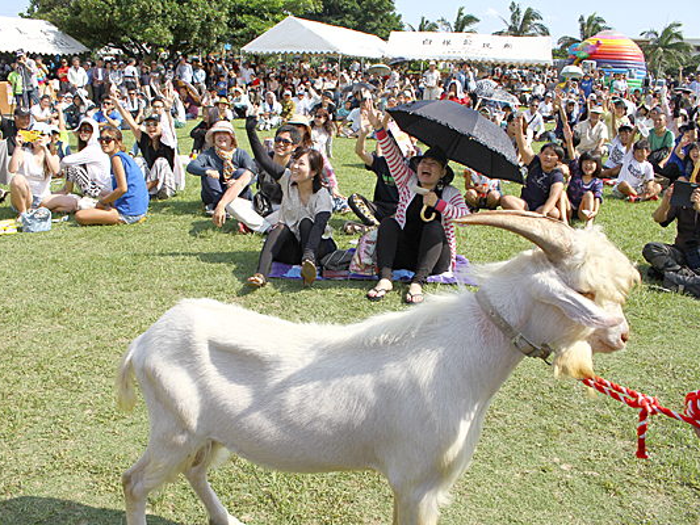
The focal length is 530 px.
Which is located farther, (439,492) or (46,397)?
(46,397)

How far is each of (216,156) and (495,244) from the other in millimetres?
4794

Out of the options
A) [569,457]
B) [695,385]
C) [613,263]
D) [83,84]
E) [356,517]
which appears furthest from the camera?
[83,84]

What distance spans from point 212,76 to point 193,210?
68.0 ft

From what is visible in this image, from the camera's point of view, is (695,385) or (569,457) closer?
(569,457)

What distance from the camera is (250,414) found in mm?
2402

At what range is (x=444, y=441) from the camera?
7.35ft

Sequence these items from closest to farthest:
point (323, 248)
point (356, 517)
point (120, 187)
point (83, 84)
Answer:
point (356, 517), point (323, 248), point (120, 187), point (83, 84)

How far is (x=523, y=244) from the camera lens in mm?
7912

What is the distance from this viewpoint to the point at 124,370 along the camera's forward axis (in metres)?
2.66

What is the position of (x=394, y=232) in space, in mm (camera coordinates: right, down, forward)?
(523, -348, 6225)

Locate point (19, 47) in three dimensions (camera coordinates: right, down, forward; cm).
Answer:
(-1836, -1191, 2883)

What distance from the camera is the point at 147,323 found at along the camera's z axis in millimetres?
5242

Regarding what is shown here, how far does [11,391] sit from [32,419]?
475mm

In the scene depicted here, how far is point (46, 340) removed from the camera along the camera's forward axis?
484cm

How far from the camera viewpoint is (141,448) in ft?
11.5

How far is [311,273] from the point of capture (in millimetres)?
6054

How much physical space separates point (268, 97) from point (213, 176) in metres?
13.2

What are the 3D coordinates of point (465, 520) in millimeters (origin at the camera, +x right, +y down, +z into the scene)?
(659, 1475, 3032)

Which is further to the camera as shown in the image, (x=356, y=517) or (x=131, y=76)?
(x=131, y=76)

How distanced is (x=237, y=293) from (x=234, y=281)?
13.4 inches

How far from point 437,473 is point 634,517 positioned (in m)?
1.60

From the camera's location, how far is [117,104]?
9.57 meters
